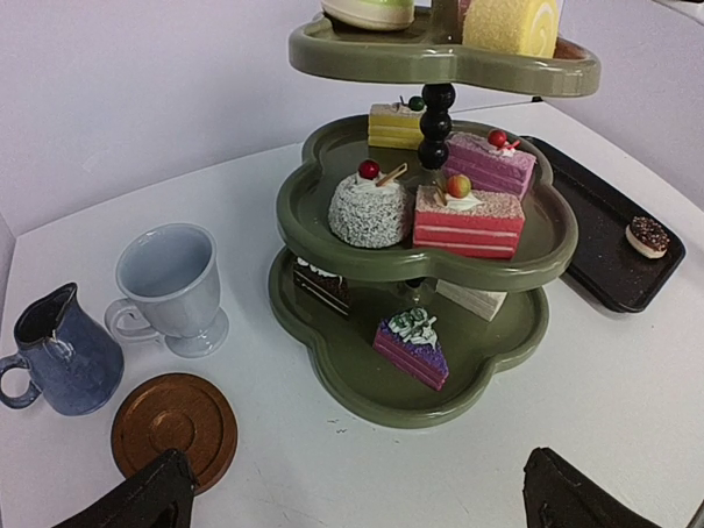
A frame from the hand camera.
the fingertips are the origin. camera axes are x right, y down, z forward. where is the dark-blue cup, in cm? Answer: (-23.6, 1.7, 16.6)
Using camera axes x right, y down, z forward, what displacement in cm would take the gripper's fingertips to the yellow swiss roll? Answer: (7.0, -17.5, 6.9)
